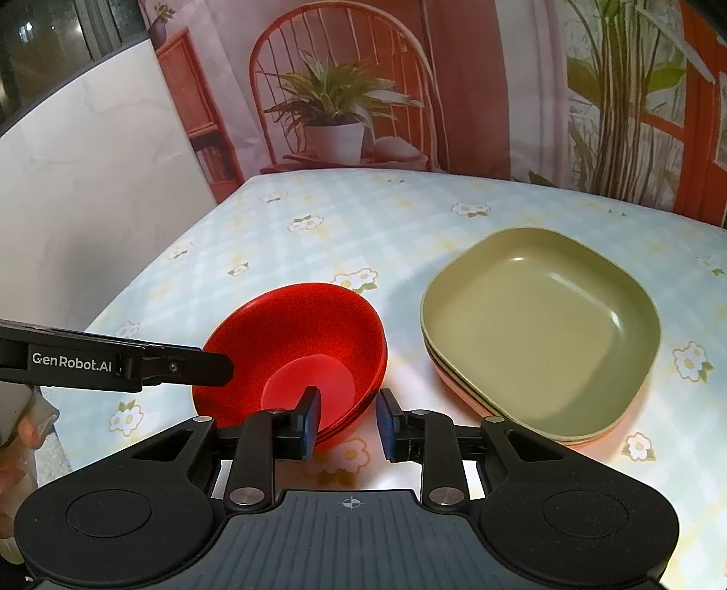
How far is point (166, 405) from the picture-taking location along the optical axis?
0.26 m

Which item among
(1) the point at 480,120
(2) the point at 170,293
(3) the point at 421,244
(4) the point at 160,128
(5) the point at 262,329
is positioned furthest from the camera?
(4) the point at 160,128

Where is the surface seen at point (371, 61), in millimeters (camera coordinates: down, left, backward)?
(-428, -37, -455)

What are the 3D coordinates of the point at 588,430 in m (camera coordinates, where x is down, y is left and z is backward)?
(0.063, -0.135, -0.154)

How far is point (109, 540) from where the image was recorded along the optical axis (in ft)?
0.12

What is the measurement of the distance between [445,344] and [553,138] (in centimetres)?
41.3

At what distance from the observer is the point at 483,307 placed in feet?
0.78

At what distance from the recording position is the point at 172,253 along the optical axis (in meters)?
0.48

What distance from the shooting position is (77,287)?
967 mm

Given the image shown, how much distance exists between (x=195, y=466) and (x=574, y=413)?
0.651 ft

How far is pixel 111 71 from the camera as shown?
0.69 m

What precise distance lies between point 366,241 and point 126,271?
43.57 inches

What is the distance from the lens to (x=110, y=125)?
79.3 centimetres

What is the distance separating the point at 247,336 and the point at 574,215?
367mm

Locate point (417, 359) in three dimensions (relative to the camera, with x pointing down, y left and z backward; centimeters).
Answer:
(2.9, -4.8, -24.1)

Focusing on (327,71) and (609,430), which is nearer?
(609,430)

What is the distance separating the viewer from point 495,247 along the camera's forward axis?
0.791ft

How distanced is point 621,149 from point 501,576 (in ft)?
1.82

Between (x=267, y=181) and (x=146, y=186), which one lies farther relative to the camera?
(x=146, y=186)

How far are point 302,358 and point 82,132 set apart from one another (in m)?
1.18

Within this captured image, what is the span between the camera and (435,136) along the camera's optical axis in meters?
0.51

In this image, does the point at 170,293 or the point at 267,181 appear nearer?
the point at 170,293

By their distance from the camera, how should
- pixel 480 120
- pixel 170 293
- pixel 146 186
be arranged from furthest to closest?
pixel 146 186, pixel 480 120, pixel 170 293
